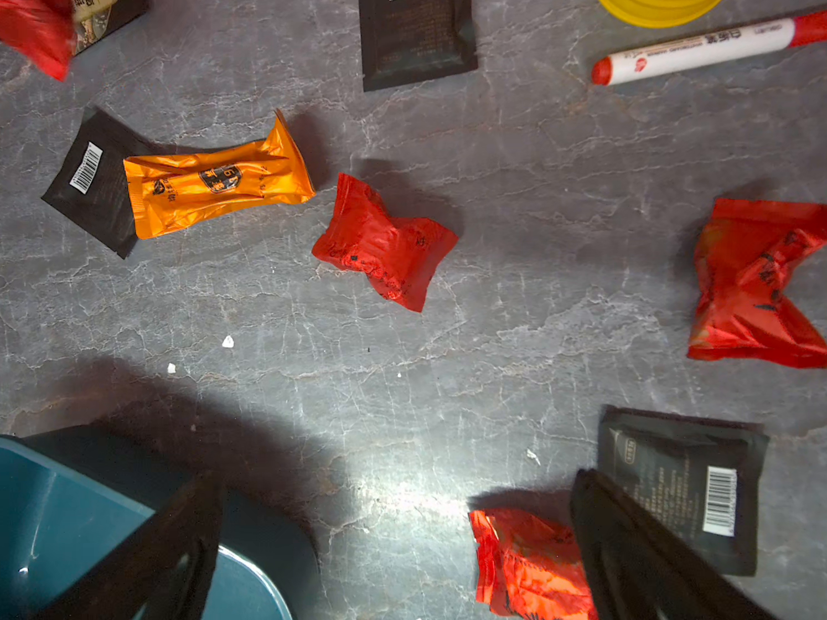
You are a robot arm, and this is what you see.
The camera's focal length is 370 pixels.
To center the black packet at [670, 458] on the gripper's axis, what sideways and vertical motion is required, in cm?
right by 16.5 and down by 9.8

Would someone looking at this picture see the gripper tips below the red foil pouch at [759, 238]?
yes

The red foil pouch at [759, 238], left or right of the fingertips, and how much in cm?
right by 19.6

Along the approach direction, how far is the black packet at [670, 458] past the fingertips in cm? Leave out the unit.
9.5

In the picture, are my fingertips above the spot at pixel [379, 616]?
yes

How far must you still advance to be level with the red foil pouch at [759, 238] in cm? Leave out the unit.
12.8

